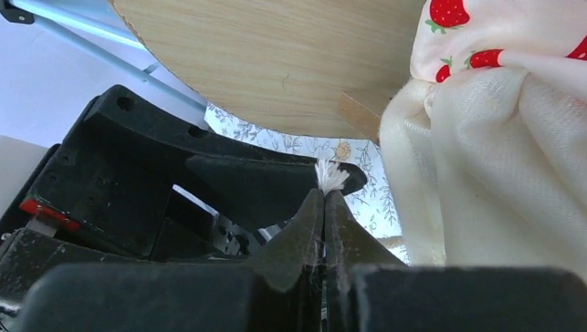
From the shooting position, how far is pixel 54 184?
154 mm

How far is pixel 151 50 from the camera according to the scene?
0.427 ft

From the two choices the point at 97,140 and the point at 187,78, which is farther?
the point at 97,140

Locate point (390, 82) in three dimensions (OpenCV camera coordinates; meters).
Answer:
(0.048, -0.042, 0.192)

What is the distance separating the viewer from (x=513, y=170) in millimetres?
98

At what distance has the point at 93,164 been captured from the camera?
0.552ft

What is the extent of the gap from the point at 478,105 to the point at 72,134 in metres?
0.15

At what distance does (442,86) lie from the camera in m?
0.12

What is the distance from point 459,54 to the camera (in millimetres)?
122

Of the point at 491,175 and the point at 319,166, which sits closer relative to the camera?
the point at 491,175

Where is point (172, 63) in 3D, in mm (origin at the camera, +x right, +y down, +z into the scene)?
(-40, -35, 136)

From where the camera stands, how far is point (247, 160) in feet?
0.57

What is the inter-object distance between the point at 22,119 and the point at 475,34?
1.910ft

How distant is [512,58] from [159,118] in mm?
142

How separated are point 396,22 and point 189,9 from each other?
3.61 inches

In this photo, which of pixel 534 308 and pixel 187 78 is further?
pixel 187 78

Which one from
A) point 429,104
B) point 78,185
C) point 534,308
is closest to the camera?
point 534,308

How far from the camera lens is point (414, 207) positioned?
0.15m

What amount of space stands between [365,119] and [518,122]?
0.267 ft

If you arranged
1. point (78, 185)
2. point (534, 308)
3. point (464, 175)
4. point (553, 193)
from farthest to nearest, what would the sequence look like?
point (78, 185) → point (464, 175) → point (553, 193) → point (534, 308)

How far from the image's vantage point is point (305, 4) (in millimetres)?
145

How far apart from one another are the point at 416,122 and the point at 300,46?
55 mm

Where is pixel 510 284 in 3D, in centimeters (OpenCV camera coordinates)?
(1.8, 1.0, 3.1)
